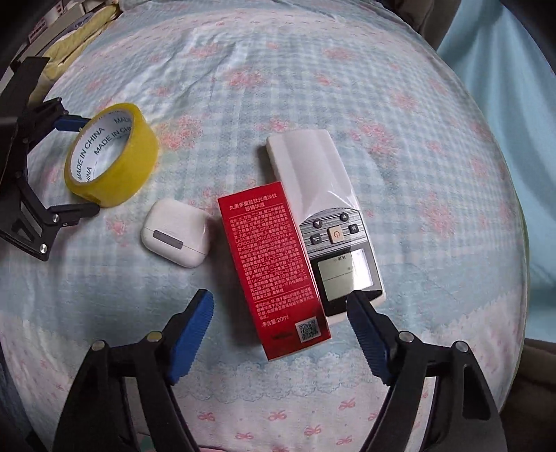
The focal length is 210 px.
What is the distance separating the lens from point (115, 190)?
0.440ft

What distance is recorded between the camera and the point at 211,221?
0.150 meters

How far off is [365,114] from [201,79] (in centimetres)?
19.0

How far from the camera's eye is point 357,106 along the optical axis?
0.632 feet

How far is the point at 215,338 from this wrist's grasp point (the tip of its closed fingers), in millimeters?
63

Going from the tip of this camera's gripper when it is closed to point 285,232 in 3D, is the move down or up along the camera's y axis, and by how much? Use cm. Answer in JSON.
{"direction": "up", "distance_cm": 4.0}

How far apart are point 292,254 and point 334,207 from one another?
0.181 feet

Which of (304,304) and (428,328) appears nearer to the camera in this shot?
(304,304)

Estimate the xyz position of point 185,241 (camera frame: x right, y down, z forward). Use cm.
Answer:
(-6.5, 0.3, 13.9)

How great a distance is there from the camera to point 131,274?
0.468 feet

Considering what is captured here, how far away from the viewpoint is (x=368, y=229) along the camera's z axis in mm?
167

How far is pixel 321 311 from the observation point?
0.388 ft

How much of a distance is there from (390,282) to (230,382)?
0.505 feet

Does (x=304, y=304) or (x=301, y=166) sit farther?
(x=301, y=166)

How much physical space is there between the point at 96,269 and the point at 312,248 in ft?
0.619

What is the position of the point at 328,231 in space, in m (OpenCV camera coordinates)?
(0.035, -0.005, 0.148)

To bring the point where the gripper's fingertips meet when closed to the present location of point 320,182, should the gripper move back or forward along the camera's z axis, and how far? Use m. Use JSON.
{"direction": "forward", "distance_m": 0.026}

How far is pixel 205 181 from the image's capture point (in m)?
0.163

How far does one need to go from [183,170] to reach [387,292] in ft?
0.661

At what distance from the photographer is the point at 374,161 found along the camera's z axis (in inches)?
7.10

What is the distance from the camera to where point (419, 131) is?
7.79 inches

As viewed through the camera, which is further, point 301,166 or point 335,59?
point 335,59

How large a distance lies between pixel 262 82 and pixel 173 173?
14.0cm

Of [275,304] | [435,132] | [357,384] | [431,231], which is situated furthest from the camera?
[435,132]

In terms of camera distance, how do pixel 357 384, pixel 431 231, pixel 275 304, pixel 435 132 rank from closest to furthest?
pixel 275 304 < pixel 357 384 < pixel 431 231 < pixel 435 132

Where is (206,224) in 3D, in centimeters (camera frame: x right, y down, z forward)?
(-5.2, -1.0, 14.5)

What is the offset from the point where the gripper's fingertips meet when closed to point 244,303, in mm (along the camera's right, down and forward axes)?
(-26, 11, 19)
